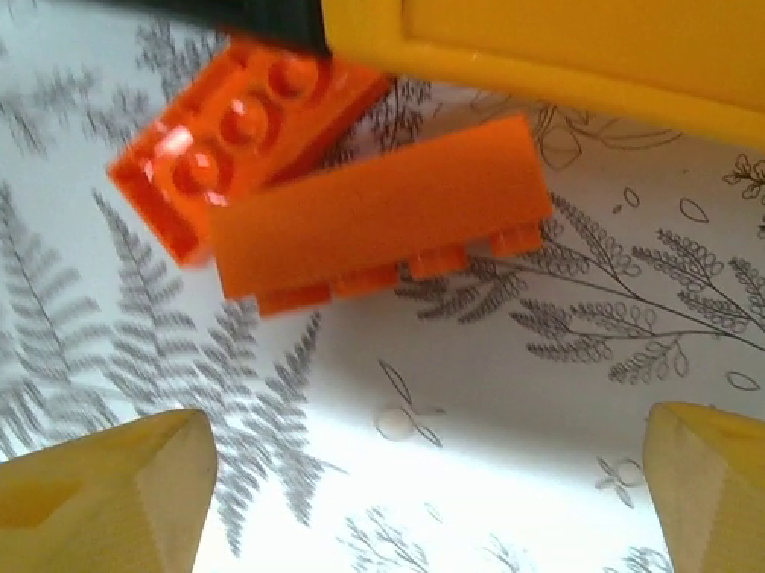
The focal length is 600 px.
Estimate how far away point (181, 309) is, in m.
0.148
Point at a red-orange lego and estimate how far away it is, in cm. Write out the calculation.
Position in the image: (329, 234)
Edge pixels: (218, 265), (542, 178)
Size in pixels = sqrt((542 - 218)**2 + (265 - 178)**2) = 335 px
Physical size ~ 6.5 cm
Depth = focal length * physical size / size in pixels = 600 * 6.5 / 335 = 11.6 cm
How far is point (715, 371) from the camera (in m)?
0.125
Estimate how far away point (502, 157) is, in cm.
10.6
